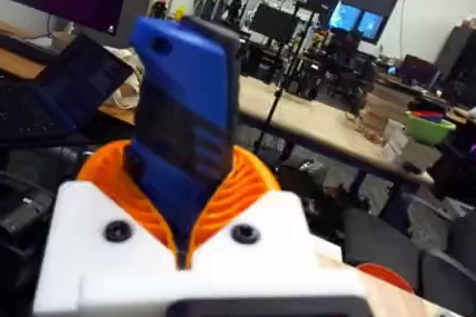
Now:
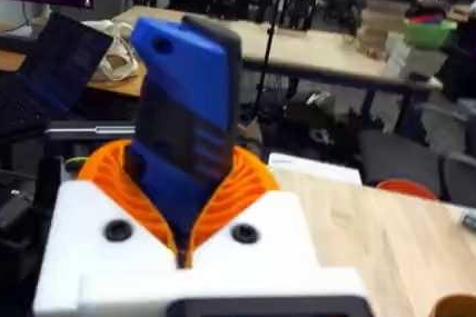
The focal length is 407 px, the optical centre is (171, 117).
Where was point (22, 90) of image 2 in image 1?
[34, 99]
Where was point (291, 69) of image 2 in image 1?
[291, 133]
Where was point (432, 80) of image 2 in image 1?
[424, 174]
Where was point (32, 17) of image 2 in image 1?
[54, 30]
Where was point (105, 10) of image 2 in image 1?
[123, 38]
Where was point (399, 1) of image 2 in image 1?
[403, 92]
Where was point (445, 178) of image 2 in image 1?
[422, 275]
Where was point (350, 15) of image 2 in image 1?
[354, 94]
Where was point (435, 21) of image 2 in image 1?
[435, 118]
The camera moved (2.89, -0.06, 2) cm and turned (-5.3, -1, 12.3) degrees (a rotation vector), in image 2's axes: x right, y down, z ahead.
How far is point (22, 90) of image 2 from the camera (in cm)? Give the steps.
In image 1: (34, 99)
Lens distortion: small
Corrected for the turn = (34, 99) rotated by (5.3, 1, -12.3) degrees = (36, 90)
Shift in x = 36 - 22 = 14 px
Pixels from centre = 36 - 171 = -135 px
Depth = (focal length * move right - pixels from centre * move ahead) / shift = (407 * 2.89 - (-135) * 2) / 14 = (1176.23 - (-270)) / 14 = 1446.23 / 14 = 103.3 cm
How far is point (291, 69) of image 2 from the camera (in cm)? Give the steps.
In image 1: (291, 133)
Lens distortion: small
Corrected for the turn = (291, 133) rotated by (5.3, 1, -12.3) degrees = (296, 69)
Shift in x = 296 - 291 = 5 px, too small to triangulate
Depth ≈ 195.7 cm
